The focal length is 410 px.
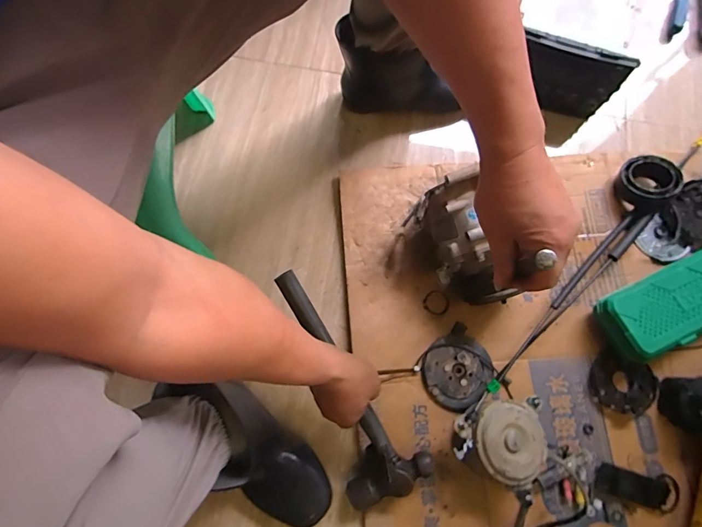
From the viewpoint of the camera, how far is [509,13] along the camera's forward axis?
0.939 feet

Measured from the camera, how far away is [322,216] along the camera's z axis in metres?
0.680

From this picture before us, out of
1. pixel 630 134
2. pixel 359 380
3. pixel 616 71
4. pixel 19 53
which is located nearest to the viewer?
pixel 19 53

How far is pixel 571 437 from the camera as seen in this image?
1.987ft

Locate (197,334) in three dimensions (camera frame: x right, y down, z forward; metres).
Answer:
(-0.104, 0.048, 0.282)

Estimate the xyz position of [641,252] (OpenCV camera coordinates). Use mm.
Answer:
(482, -18, 687)

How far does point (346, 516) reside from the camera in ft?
1.884

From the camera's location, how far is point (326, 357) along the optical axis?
1.389 ft

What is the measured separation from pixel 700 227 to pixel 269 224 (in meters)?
0.706

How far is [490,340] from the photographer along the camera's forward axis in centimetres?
63.2

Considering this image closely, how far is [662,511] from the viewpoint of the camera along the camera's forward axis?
58.3 centimetres

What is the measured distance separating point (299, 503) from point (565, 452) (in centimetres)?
38.1

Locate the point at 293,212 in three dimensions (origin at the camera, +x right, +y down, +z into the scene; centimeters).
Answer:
(-9.4, -8.4, 68.3)

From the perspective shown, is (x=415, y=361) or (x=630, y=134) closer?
(x=415, y=361)

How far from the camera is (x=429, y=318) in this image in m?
0.634

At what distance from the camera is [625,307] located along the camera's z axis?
23.44 inches

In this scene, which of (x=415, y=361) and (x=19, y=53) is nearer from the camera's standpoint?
(x=19, y=53)

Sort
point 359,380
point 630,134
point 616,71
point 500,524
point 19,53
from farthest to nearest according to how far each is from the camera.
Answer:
point 630,134
point 616,71
point 500,524
point 359,380
point 19,53

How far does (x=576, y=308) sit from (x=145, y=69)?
0.662 metres

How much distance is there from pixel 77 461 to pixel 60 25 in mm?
262

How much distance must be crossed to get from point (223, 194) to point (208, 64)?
12.58 inches

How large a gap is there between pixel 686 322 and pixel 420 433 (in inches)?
16.27
